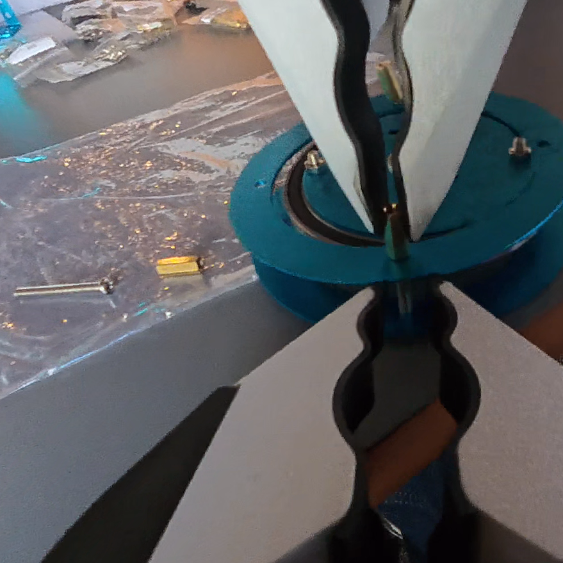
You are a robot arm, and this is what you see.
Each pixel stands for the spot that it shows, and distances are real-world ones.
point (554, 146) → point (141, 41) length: 35.4 centimetres.
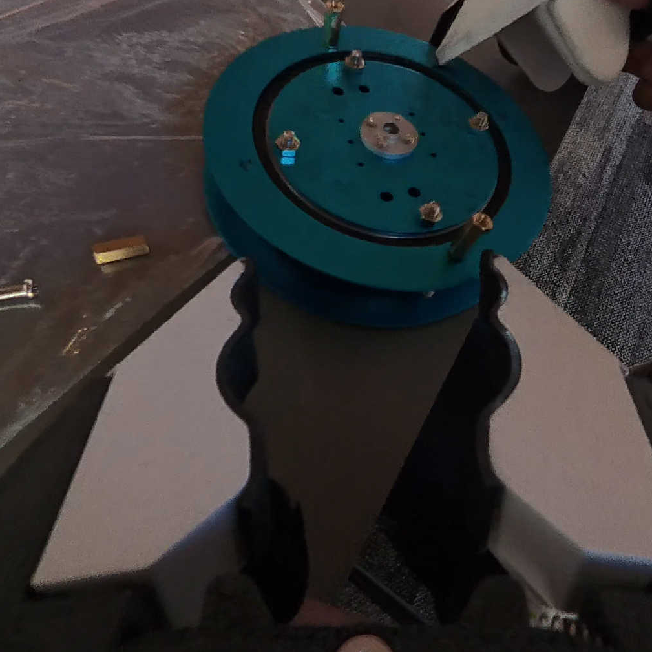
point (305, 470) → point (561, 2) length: 18.7 centimetres.
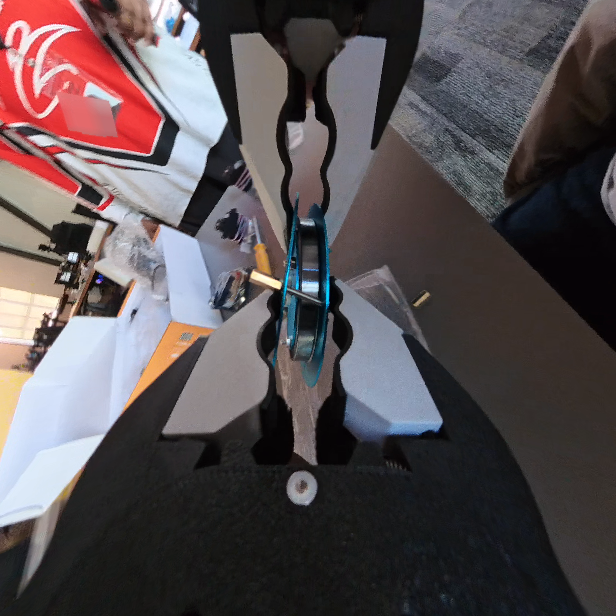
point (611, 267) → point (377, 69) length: 34.9 centimetres.
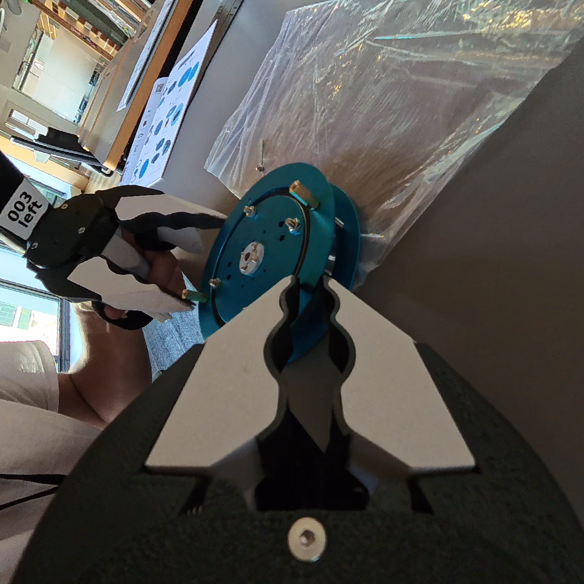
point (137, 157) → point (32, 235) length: 48.4 centimetres.
